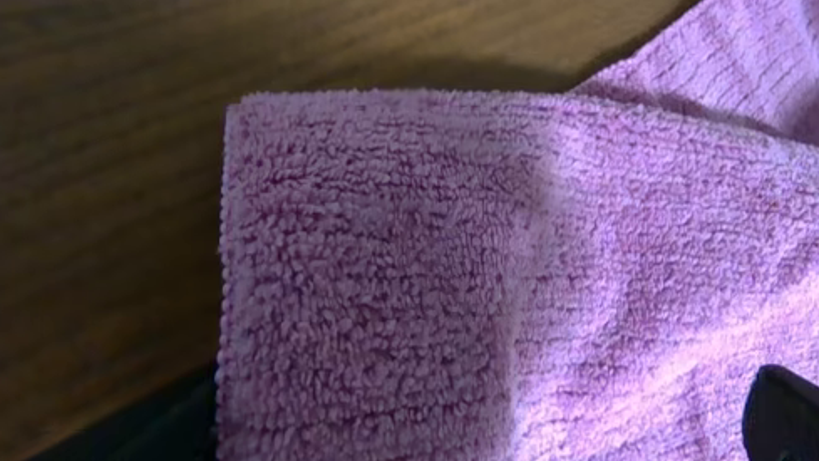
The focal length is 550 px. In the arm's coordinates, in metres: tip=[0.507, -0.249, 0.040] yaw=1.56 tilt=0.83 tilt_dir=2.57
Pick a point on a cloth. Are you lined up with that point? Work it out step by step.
Cloth: pixel (530, 265)
Going straight down, the gripper lands at: (477, 387)
Gap right in the image: about 0.022 m
Gap up in the image: about 0.024 m
Image right, in the arm's axes = (cos(yaw), sin(yaw)) = (cos(1.56), sin(1.56)) = (0.011, 1.000)
Image up, in the arm's axes = (-sin(yaw), cos(yaw)) = (-1.000, 0.011)
Move = gap right * image right + gap up * image up = 0.022 * (0.011, 1.000) + 0.024 * (-1.000, 0.011) = (-0.024, 0.022) m
New position = tip + move = (0.507, -0.249) + (-0.024, 0.022) = (0.483, -0.227) m
Length of the move = sqrt((-0.024)^2 + 0.022^2) = 0.033 m
Lined up (within 0.02 m)? 0.033 >= 0.02, so no
